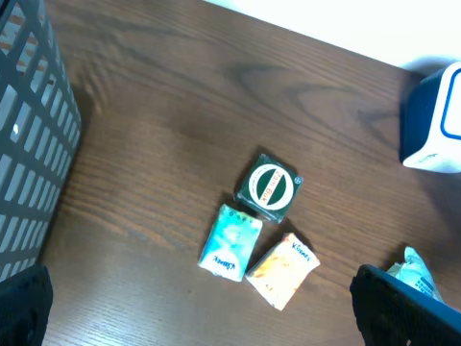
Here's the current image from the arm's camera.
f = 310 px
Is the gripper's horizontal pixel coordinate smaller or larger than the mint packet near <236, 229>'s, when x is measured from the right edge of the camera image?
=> Larger
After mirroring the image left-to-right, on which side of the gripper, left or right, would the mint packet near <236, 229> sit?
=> Left
